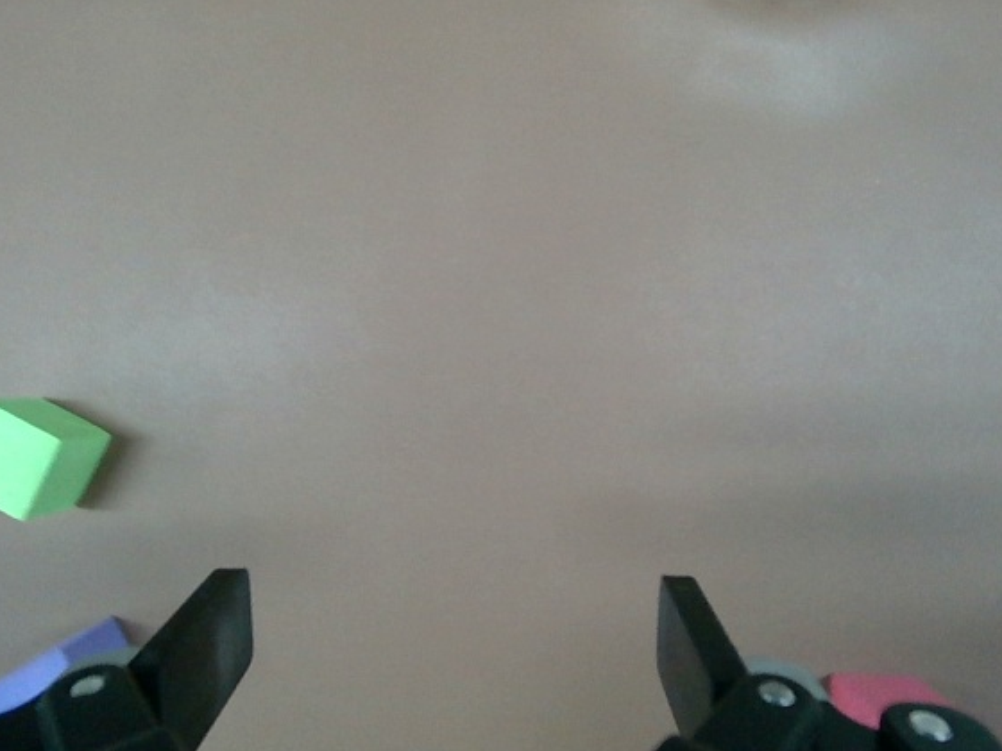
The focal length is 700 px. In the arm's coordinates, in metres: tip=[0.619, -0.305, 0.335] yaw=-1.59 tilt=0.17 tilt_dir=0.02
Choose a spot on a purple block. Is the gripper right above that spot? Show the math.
Purple block: pixel (18, 687)
Going straight down, the gripper lands at: (490, 469)
Error right in the image ≈ -0.302 m
Error up in the image ≈ -0.127 m
Image right, in the arm's axes = (cos(yaw), sin(yaw)) = (cos(-1.59), sin(-1.59)) = (-0.019, -1.000)
Image up, in the arm's axes = (-sin(yaw), cos(yaw)) = (1.000, -0.019)
Move = error right × image right + error up × image up = -0.302 × (-0.019, -1.000) + (-0.127) × (1.000, -0.019) = (-0.121, 0.304) m
Target = tip + move = (0.619, -0.305) + (-0.121, 0.304) = (0.498, -0.001) m
Length of the move = √((-0.121)² + 0.304²) = 0.327 m
Lined up (within 0.02 m)? 0.327 ≥ 0.02, so no
